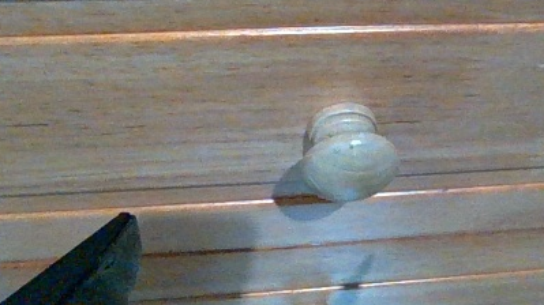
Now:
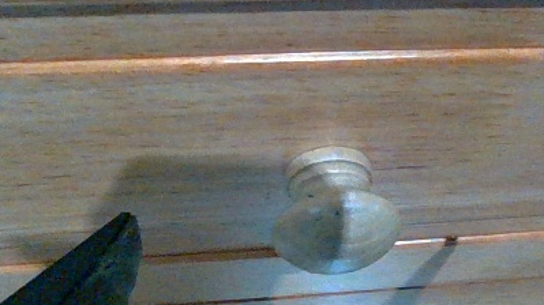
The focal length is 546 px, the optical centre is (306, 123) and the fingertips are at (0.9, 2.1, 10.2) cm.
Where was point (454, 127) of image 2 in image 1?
[440, 87]
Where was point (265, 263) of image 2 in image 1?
[288, 211]
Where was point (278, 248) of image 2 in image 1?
[303, 185]
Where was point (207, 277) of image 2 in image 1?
[239, 223]
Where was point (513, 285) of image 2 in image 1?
[497, 238]
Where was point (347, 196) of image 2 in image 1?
[358, 135]
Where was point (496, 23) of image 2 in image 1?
[469, 5]
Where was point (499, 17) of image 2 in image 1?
out of view
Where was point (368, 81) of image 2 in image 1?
[374, 48]
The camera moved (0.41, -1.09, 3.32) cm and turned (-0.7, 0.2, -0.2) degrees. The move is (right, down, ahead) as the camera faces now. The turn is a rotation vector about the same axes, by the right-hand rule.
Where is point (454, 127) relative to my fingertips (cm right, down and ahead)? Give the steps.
In image 1: (440, 87)
Lens distortion: small
Corrected for the turn = (440, 87) rotated by (0.7, -0.2, 0.2) degrees = (438, 81)
Disparity in y = 81 - 127 = -46 px
Pixels from centre = 81 - 123 = -42 px
Depth = (focal length · move down - pixels from centre · move ahead) / disparity = (546 · (-1.09) - (-42) · 3.32) / (-46) = (-595.14 - (-139.44)) / (-46) = -455.7 / (-46) = 9.9 cm
Right of the camera = (x - centre x) · depth / focal length = (454 - 306) · 9.9 / 546 = 2.7 cm
Down from the camera = (y - centre y) · depth / focal length = (127 - 123) · 9.9 / 546 = 0.1 cm
From the fingertips = (right, down, depth) - fingertips = (2.7, 0.1, 9.9) - (0.9, 2.1, 10.2) = (1.8, -2.0, -0.3) cm
If I closed now, would that point be between the fingertips? no
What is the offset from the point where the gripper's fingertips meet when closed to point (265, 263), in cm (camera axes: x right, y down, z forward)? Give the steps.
In image 1: (288, 211)
Lens distortion: small
Corrected for the turn = (288, 211) rotated by (0.7, -0.2, 0.2) degrees = (286, 204)
Disparity in y = 204 - 263 = -59 px
Pixels from centre = 204 - 123 = 81 px
Depth = (focal length · move down - pixels from centre · move ahead) / disparity = (546 · (-1.09) - 81 · 3.32) / (-59) = (-595.14 - 268.92) / (-59) = -864.06 / (-59) = 14.6 cm
Right of the camera = (x - centre x) · depth / focal length = (265 - 306) · 14.6 / 546 = -1.1 cm
Down from the camera = (y - centre y) · depth / focal length = (263 - 123) · 14.6 / 546 = 3.7 cm
From the fingertips = (right, down, depth) - fingertips = (-1.1, 3.7, 14.6) - (0.9, 2.1, 10.2) = (-2.0, 1.6, 4.4) cm
If I closed now, would that point be between the fingertips? no
